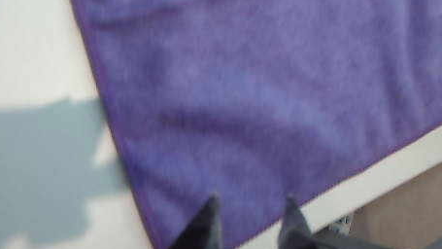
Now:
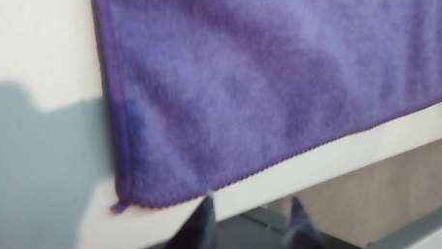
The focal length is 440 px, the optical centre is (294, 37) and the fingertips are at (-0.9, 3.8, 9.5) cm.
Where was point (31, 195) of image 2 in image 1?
out of view
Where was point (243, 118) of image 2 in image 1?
[244, 191]
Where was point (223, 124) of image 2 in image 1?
[228, 201]
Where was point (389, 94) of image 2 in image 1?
[374, 139]
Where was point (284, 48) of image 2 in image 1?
[265, 131]
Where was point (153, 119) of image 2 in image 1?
[172, 211]
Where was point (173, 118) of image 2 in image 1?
[187, 205]
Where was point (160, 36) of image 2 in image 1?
[165, 152]
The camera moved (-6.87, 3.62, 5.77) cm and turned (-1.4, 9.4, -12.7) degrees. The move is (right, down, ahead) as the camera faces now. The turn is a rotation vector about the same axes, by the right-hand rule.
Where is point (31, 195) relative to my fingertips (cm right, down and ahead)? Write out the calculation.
In image 1: out of view, so can't triangulate
Depth ≈ 14.4 cm
Right of the camera = (x - centre x) × depth / focal length = (31 - 294) × 14.4 / 440 = -8.6 cm
Down from the camera = (y - centre y) × depth / focal length = (195 - 37) × 14.4 / 440 = 5.2 cm
Offset = (right, down, depth) - fingertips = (-8.6, 5.2, 14.4) - (-0.9, 3.8, 9.5) = (-7.7, 1.4, 4.9) cm
Between the fingers? no
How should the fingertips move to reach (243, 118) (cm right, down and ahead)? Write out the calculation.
In image 1: (244, 191)
Lens distortion: small
Corrected for the turn = (244, 191) rotated by (1.4, -9.4, 12.7) degrees = (137, 162)
Disparity in x = 137 - 243 = -106 px
Pixels from centre = 137 - 294 = -157 px
Depth = (focal length × move right - pixels from centre × move ahead) / disparity = (440 × (-6.87) - (-157) × 5.77) / (-106) = (-3022.8 - (-905.89)) / (-106) = -2116.91 / (-106) = 20.0 cm
Right of the camera = (x - centre x) × depth / focal length = (243 - 294) × 20.0 / 440 = -2.3 cm
Down from the camera = (y - centre y) × depth / focal length = (118 - 37) × 20.0 / 440 = 3.7 cm
Offset = (right, down, depth) - fingertips = (-2.3, 3.7, 20.0) - (-0.9, 3.8, 9.5) = (-1.4, -0.1, 10.5) cm
Between the fingers? no
